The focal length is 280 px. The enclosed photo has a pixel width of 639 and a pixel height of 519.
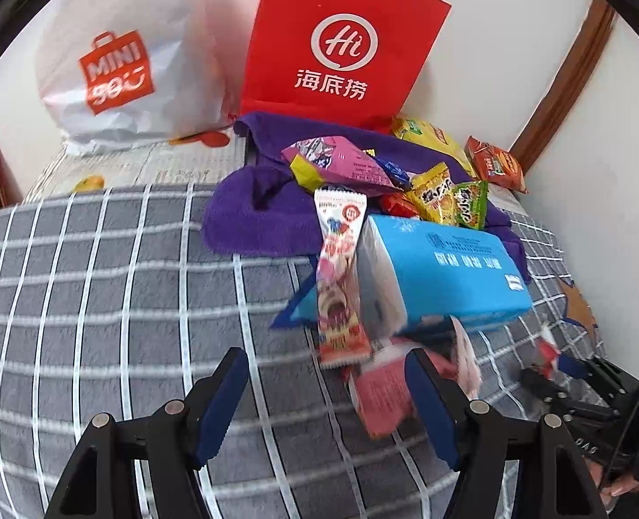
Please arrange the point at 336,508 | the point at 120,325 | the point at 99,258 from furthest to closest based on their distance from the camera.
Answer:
the point at 99,258
the point at 120,325
the point at 336,508

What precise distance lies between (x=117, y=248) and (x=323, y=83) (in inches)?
12.08

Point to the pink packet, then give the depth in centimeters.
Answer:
(383,395), 12.8 centimeters

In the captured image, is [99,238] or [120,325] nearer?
[120,325]

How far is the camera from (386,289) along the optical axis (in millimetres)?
170

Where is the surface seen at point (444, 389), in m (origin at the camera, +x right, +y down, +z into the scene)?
(0.042, 0.043, 0.078)

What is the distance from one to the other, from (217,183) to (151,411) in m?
0.204

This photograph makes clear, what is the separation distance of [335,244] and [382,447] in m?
0.140

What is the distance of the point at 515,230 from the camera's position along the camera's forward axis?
384 millimetres

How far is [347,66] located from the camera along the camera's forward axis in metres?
0.292

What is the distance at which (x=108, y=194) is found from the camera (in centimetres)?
19.7

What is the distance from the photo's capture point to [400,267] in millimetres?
167

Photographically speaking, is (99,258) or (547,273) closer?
(99,258)

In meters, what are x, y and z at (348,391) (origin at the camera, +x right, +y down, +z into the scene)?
(0.018, 0.085, 0.163)

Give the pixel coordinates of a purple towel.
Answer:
(251, 221)

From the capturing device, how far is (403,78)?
0.309 meters

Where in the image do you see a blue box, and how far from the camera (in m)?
(443, 275), 0.173 m

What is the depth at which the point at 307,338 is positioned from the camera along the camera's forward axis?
181 mm

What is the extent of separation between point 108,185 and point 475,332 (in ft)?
1.303

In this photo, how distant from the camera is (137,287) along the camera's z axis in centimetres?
16.6

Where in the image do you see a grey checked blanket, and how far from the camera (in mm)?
(108, 284), 160 mm
